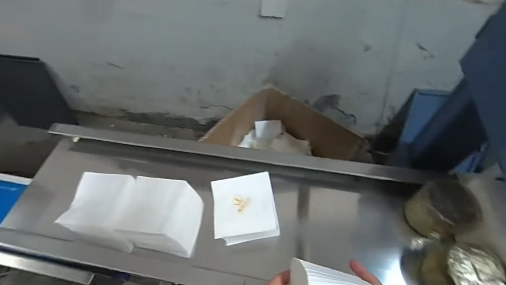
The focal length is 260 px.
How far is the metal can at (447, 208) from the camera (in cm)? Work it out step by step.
Endpoints: (403, 210), (482, 211)
True size ≈ 15.9 cm
Apparent size = √((482 - 403)² + (211 - 210)²) = 79 px
Depth = focal length · true size / apparent size = 260 · 15.9 / 79 = 52.3 cm
